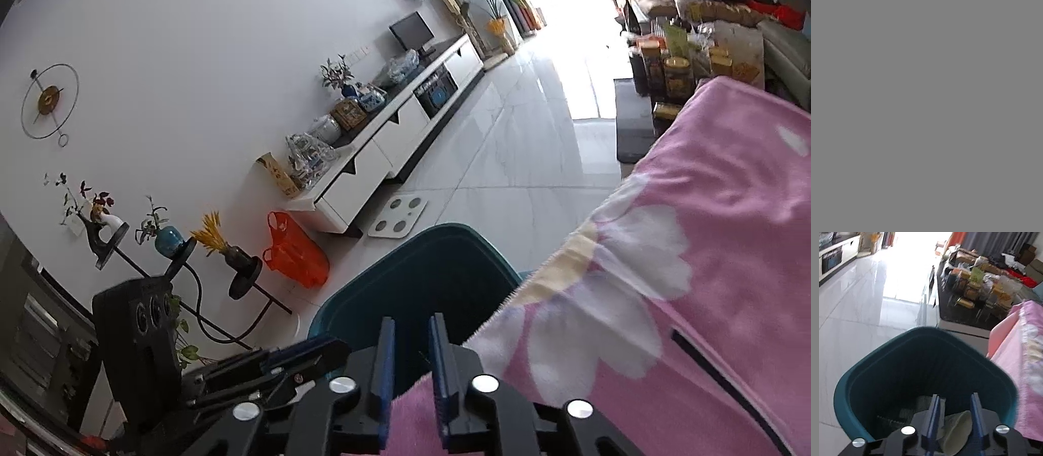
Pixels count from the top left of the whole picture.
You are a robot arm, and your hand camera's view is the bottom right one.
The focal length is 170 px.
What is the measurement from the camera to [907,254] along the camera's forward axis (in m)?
2.910

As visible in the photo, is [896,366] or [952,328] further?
[952,328]

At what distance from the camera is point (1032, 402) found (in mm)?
131

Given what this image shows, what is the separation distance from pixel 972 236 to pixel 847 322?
3100mm

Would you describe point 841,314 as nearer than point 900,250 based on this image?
Yes

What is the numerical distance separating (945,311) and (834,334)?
2.693ft

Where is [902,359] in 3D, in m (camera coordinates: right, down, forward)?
(-0.041, 0.022, 0.235)

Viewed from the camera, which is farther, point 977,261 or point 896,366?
point 977,261

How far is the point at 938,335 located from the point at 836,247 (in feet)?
6.907

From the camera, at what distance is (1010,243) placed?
112.71 inches

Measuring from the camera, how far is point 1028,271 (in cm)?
237.3

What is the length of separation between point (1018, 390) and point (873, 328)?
3.931ft

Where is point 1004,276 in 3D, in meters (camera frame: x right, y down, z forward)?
(0.492, -0.476, 0.989)

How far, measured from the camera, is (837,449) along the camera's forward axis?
0.548 meters

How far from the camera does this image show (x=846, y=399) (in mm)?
141

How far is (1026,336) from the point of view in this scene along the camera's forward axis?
225 millimetres

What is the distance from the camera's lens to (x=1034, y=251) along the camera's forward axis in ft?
8.505
